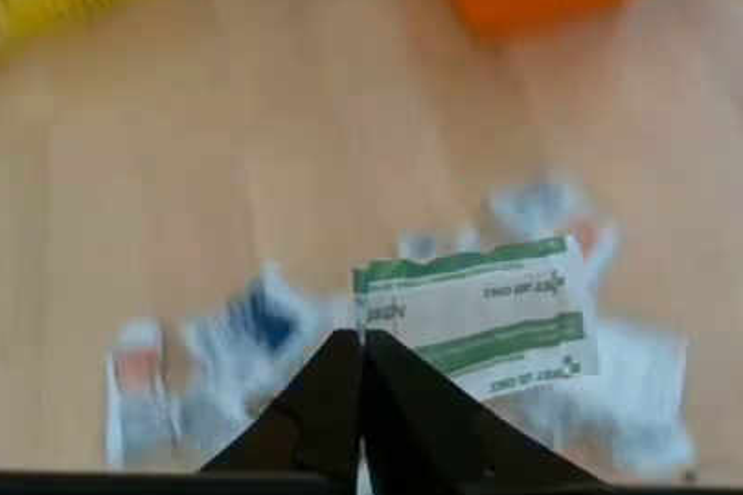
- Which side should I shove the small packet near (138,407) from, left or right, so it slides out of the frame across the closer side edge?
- right
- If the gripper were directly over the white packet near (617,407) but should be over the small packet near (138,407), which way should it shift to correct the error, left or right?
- left
